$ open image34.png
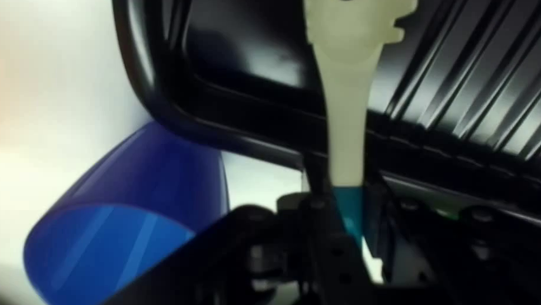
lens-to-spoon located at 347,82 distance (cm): 15
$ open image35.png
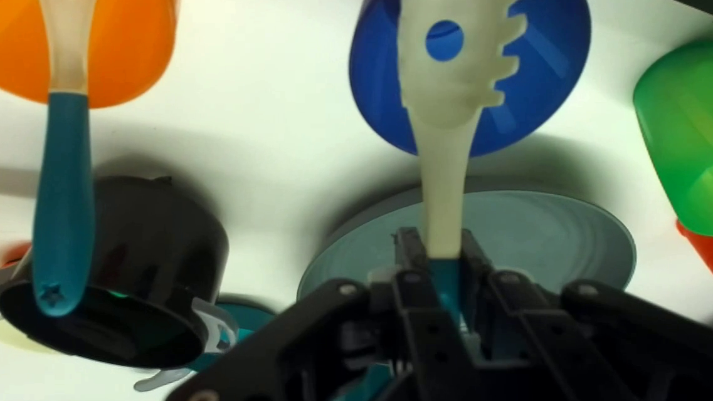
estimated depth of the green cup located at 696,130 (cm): 21
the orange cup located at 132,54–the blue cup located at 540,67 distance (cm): 14
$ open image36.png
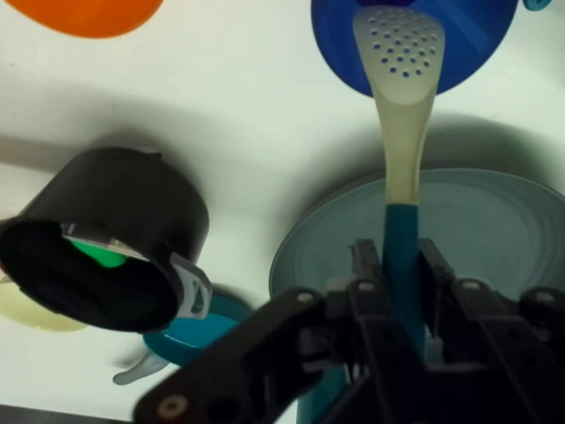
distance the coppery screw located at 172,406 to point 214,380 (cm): 1
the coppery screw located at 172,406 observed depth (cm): 8
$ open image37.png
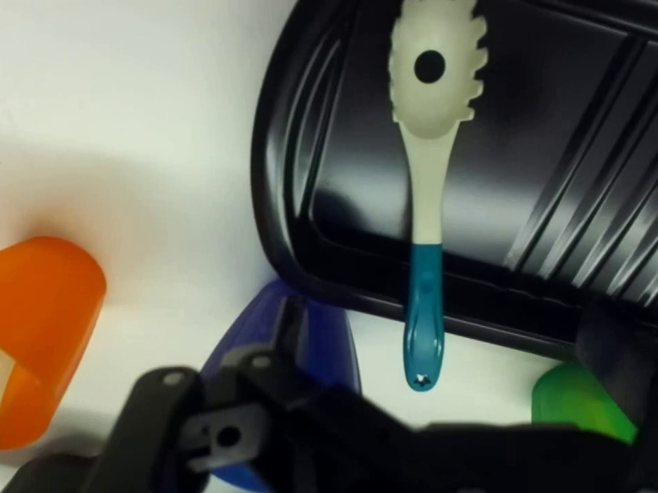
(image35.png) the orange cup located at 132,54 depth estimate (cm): 16
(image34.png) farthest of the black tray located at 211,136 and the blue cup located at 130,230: blue cup
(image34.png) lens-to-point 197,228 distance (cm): 15
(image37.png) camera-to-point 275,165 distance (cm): 20
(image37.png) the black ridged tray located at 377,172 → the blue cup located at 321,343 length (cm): 8
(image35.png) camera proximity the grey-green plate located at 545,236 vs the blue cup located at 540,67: blue cup
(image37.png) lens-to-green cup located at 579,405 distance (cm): 24
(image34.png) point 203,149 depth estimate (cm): 19
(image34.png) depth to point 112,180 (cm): 16
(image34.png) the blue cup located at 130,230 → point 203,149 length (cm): 6
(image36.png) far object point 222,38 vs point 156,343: point 156,343
